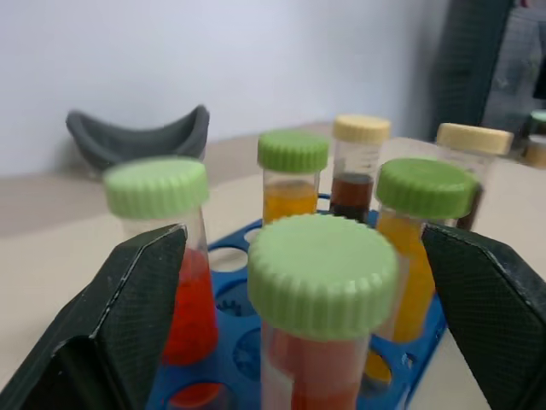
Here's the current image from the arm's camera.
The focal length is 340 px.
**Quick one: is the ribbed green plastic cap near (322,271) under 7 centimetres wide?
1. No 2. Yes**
2. Yes

